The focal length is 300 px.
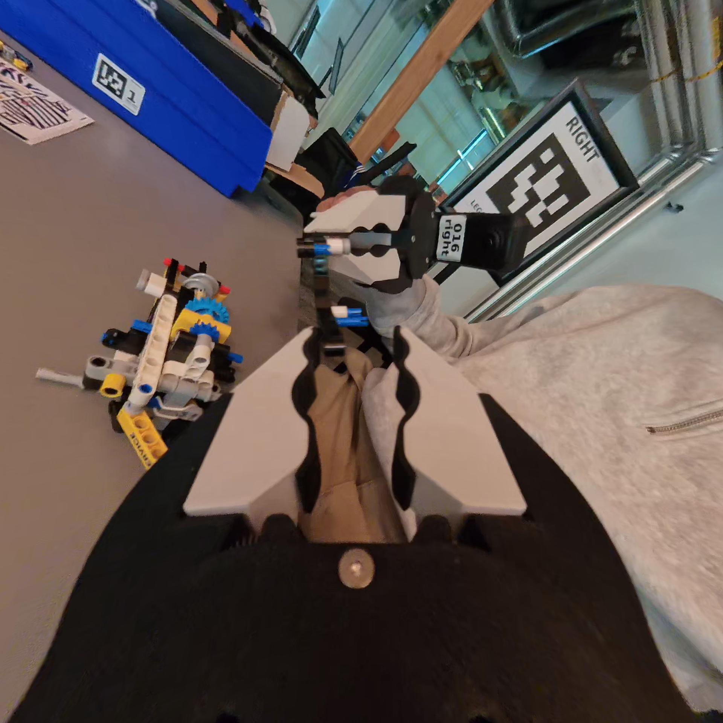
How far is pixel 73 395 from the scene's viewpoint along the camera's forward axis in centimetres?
14.5

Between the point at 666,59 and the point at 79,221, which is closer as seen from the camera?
the point at 79,221

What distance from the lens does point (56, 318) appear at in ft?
0.526

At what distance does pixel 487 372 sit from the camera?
0.892 feet

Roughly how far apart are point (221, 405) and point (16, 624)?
98 mm

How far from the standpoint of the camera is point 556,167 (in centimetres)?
62.3

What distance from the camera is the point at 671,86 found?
1.990m

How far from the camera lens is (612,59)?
2.475 meters

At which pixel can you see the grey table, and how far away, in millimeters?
(77, 218), 210 millimeters

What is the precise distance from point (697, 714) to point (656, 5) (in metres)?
3.135

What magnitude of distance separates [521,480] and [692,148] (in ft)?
11.497

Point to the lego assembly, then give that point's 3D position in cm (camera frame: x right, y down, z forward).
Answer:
[168, 352], at (-9.3, -0.4, 14.6)

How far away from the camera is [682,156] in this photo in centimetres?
222.0

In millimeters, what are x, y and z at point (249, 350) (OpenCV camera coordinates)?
(-93, -10, 251)

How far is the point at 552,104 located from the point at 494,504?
2.641ft

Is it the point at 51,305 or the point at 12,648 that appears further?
the point at 51,305

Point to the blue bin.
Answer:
(164, 98)

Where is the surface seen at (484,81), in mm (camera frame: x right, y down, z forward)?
(1784, -4069, 4415)

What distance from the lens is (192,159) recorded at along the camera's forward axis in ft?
1.200

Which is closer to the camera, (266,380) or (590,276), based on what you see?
(266,380)
